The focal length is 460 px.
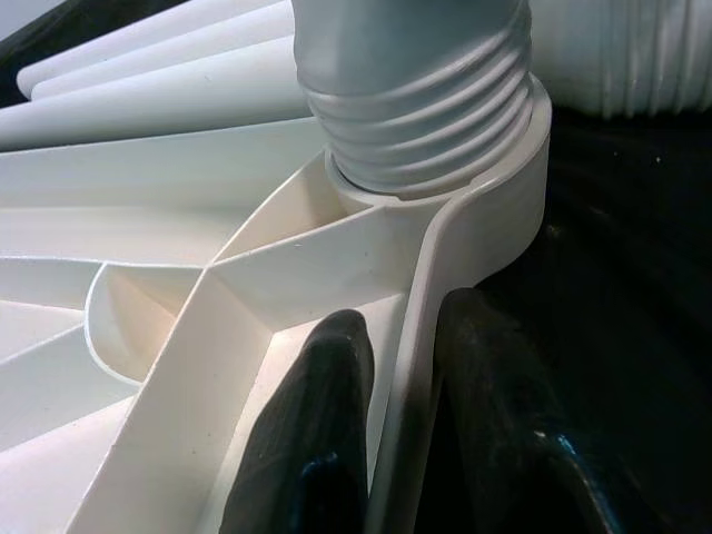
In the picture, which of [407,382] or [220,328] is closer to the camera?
[407,382]

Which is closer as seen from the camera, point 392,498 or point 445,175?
point 392,498

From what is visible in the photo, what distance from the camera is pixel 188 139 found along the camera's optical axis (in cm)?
18.7

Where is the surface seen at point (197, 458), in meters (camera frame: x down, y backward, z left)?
(0.054, -0.127, 0.046)

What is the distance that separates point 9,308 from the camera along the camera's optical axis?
0.226 m

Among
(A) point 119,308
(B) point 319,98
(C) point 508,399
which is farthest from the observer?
(A) point 119,308

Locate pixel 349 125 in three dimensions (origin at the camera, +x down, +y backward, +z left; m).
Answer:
(-0.034, -0.108, 0.003)

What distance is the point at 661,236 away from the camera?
132mm

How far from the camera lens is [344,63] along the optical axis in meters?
0.095

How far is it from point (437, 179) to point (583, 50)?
2.85 inches

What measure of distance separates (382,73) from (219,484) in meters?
0.116

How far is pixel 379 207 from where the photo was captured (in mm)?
121

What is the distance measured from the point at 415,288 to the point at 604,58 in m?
0.104

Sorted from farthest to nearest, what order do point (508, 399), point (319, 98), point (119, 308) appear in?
point (119, 308)
point (319, 98)
point (508, 399)

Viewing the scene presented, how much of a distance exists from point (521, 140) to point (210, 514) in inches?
5.00

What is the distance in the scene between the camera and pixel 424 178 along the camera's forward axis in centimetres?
11.5

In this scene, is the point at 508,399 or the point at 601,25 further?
the point at 601,25

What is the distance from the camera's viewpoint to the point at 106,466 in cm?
10.8

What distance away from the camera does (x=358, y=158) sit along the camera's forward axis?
0.388 ft

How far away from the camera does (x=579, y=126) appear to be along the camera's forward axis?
0.160 meters

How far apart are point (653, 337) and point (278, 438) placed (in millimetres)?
102

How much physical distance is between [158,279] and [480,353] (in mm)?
127

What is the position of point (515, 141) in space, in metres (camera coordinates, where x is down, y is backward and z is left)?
(-0.031, -0.111, -0.038)
